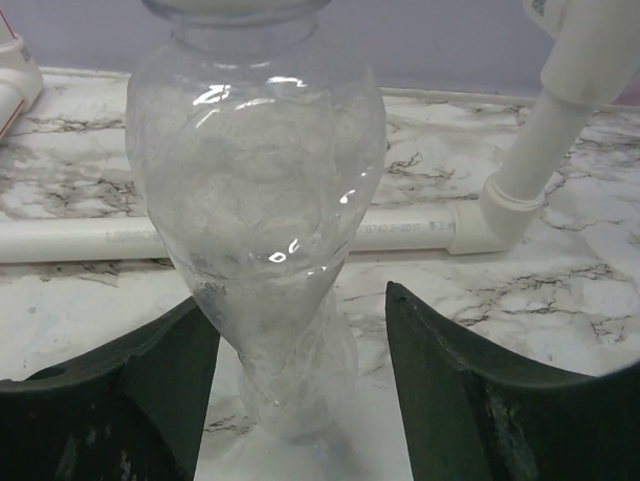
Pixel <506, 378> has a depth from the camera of 7 centimeters.
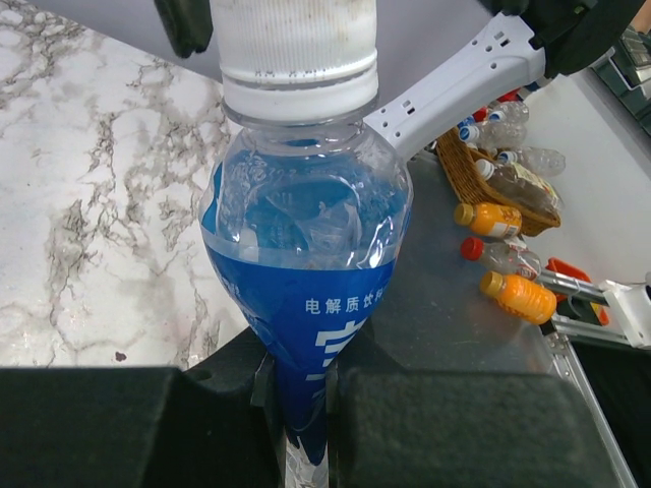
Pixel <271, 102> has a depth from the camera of 7 centimeters.
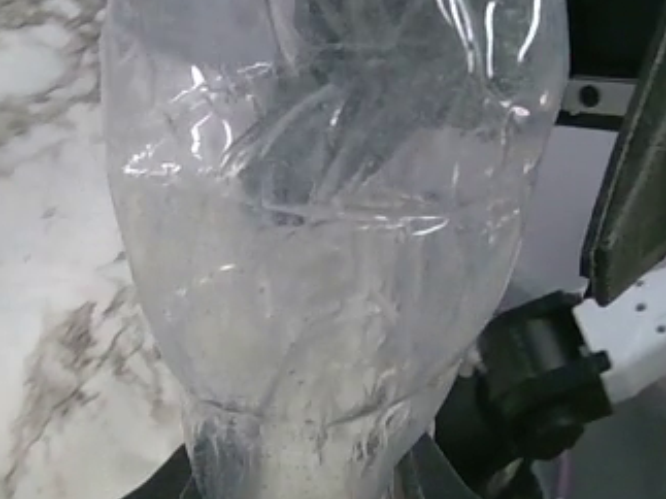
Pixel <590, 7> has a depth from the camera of 22 centimeters.
